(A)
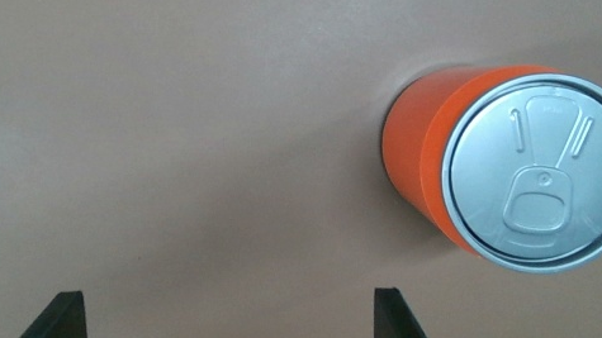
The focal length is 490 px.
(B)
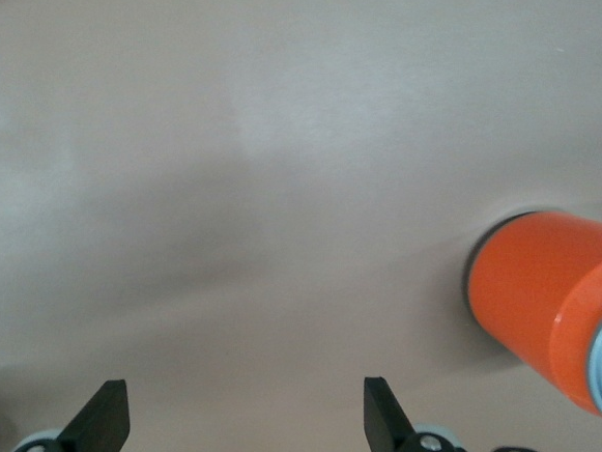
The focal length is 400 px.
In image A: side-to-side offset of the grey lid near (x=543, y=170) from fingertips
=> Right 240 mm.
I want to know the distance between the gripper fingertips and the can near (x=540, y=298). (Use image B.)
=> 359 mm.
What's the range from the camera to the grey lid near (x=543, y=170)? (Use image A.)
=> 394 mm.
